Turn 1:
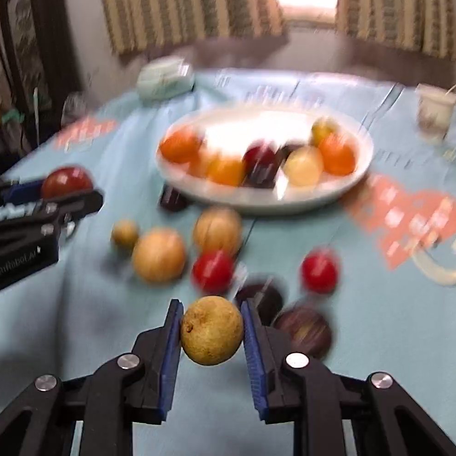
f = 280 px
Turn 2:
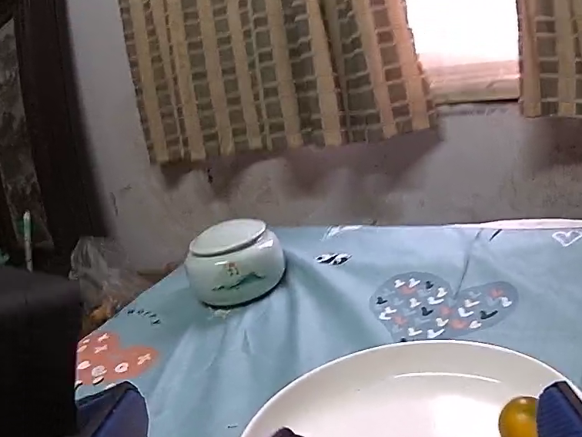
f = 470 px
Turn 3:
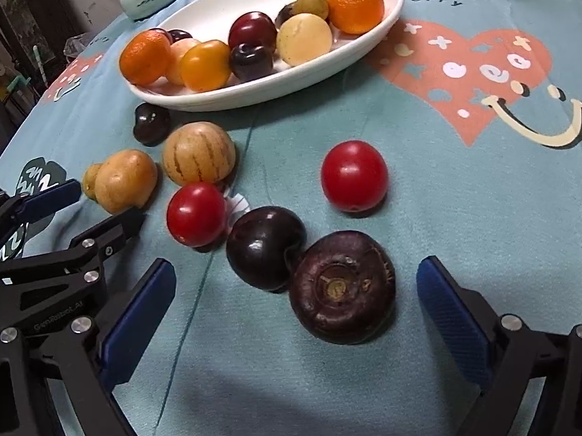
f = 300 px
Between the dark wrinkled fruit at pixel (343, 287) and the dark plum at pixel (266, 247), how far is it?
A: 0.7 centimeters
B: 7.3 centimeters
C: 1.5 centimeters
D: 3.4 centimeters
D
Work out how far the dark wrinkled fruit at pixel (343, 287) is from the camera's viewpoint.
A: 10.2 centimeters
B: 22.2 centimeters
A
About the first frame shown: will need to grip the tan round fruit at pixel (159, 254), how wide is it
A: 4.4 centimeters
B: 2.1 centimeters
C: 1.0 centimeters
A
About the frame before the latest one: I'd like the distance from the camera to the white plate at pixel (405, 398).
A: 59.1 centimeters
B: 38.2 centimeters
B
